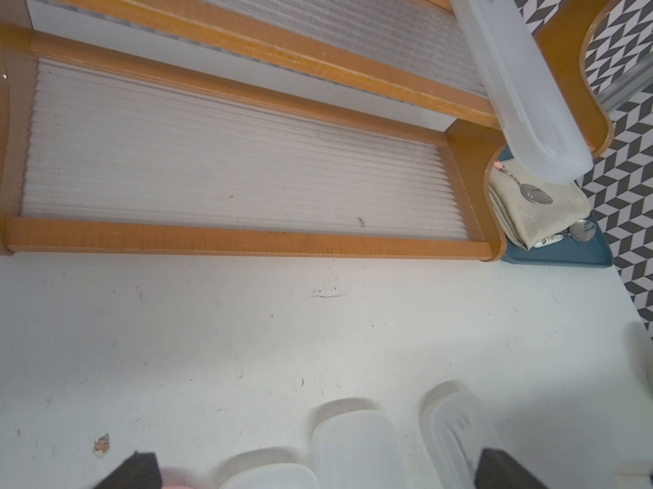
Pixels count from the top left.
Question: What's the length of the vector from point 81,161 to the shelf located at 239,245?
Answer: Looks like 0.138 meters.

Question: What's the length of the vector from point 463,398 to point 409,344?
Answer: Looks like 0.077 meters.

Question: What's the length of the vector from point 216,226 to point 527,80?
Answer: Looks like 0.273 meters.

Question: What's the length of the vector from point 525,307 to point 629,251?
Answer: Looks like 0.387 meters.

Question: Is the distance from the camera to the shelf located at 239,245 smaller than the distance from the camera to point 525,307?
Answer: yes

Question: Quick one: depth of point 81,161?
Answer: 0.254 meters or so.

